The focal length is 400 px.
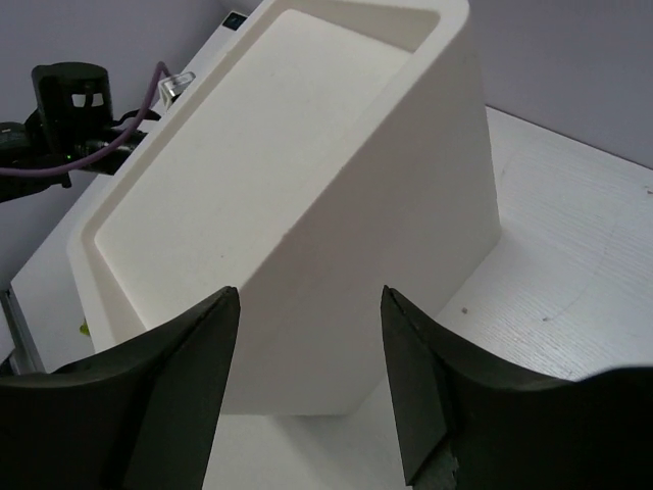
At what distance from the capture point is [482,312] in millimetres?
401

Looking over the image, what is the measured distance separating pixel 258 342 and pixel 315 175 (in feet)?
0.326

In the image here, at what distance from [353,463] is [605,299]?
0.287 metres

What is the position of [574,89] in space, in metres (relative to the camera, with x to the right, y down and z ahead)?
(0.237, -0.154, 0.376)

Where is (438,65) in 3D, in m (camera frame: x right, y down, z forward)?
(0.054, -0.090, 0.194)

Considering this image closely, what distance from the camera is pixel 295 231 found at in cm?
19.2

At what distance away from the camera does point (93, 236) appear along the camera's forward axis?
30.9cm

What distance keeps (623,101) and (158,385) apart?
1.412 feet

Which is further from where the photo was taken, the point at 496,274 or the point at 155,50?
the point at 155,50

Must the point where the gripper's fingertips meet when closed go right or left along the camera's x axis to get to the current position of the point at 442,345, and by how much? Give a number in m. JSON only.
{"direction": "right", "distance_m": 0.033}

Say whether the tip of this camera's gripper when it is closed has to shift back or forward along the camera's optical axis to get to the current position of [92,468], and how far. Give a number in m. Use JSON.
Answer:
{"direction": "back", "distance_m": 0.087}

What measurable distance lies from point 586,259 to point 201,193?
1.159ft

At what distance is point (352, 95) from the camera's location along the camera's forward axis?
0.249 meters

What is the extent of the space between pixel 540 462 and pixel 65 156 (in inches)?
20.62

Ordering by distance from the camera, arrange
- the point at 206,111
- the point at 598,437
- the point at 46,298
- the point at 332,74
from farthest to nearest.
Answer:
1. the point at 46,298
2. the point at 206,111
3. the point at 332,74
4. the point at 598,437

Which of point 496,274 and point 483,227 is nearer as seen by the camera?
point 483,227

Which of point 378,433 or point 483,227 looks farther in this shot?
point 378,433

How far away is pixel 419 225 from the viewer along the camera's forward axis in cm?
27.8

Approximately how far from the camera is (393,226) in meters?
0.253

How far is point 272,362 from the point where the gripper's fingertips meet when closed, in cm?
11.6

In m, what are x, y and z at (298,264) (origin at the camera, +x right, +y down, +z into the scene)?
(-0.015, 0.007, 0.208)

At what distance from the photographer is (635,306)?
34.9 cm

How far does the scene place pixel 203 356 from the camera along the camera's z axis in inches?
4.26

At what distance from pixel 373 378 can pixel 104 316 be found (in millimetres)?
255

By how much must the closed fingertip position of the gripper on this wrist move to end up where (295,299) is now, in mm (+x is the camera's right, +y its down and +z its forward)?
(-11, 11, 76)

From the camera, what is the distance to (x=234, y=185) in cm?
26.5

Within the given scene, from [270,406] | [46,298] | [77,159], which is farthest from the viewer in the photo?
[46,298]
